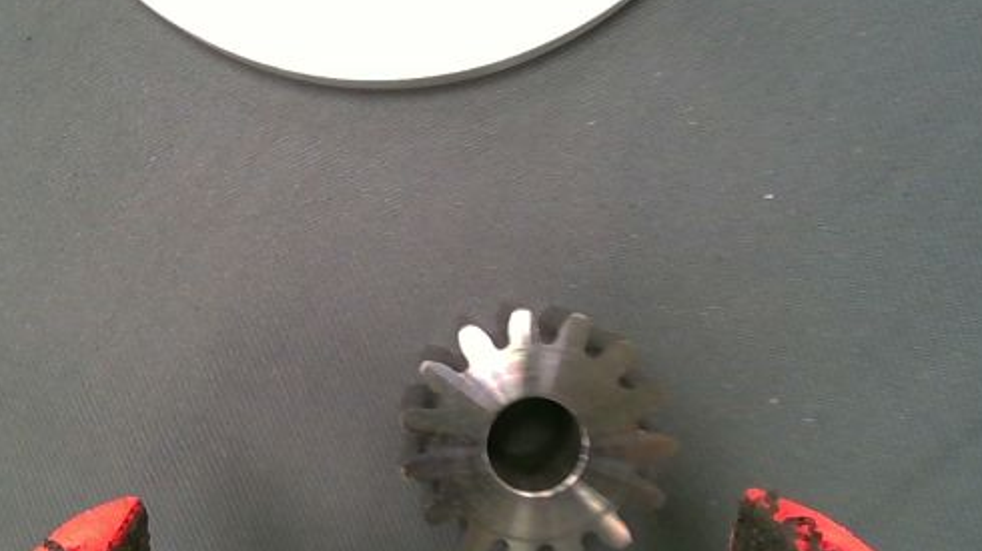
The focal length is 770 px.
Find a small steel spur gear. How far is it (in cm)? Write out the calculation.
Location: (536, 439)
Endpoints: (471, 324), (589, 534)
Size in the image = sqrt((589 - 471)^2 + (534 - 324)^2) = 241 px
Real size: about 3.7 cm
Distance from the camera = focal length * real size / size in the image = 770 * 3.7 / 241 = 11.8 cm
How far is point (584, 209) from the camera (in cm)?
14.0
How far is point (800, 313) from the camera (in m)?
0.139
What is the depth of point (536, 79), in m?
0.139
